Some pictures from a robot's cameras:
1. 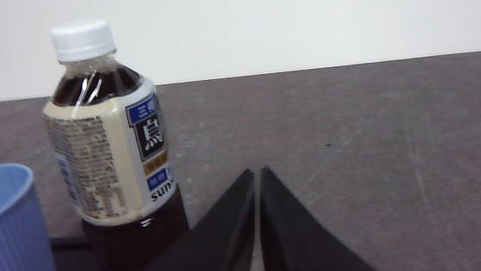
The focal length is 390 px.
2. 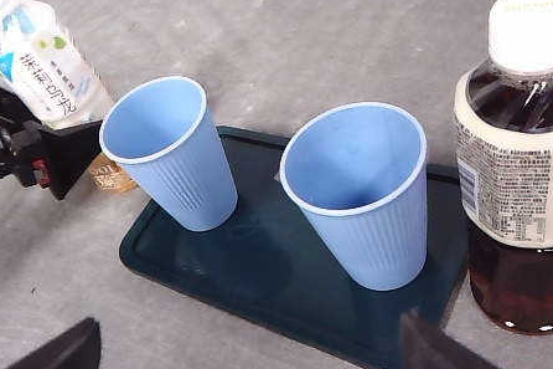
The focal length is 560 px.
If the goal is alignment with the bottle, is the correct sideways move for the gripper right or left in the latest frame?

right

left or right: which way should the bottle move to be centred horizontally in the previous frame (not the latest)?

right

